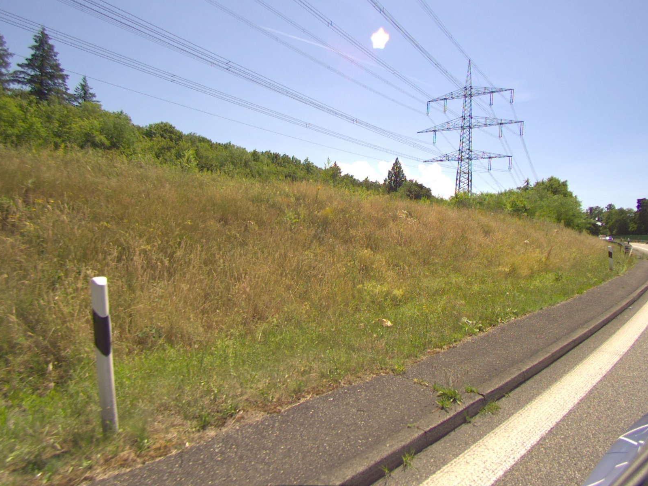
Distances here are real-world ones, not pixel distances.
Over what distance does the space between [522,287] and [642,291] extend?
11.0 ft

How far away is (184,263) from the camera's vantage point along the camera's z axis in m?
6.24

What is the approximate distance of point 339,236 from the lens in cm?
989

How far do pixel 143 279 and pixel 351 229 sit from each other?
18.7ft

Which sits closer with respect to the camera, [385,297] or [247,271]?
[247,271]

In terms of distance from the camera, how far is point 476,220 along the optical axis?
17.4 meters

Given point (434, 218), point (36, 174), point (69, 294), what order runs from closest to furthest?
point (69, 294), point (36, 174), point (434, 218)

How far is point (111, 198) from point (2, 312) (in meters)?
3.21

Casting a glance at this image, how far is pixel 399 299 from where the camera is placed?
320 inches

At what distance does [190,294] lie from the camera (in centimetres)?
572

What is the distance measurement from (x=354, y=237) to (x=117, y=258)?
5655 millimetres

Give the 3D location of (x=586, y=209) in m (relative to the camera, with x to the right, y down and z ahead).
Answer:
(34.80, -4.30, 54.54)

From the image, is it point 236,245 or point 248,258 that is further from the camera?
point 236,245

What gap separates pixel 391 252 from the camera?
1063 cm

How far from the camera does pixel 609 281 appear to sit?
12790 mm

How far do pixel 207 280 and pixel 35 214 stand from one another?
2823mm

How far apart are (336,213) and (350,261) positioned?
2.18 metres

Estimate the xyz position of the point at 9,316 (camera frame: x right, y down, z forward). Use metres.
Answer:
(-3.47, 0.78, 4.33)

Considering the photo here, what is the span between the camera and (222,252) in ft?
23.3

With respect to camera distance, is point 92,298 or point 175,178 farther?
point 175,178

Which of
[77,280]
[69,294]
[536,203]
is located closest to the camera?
[69,294]

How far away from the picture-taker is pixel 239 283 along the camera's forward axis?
6.29m

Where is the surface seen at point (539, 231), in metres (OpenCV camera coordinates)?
(11.59, -0.61, 22.05)
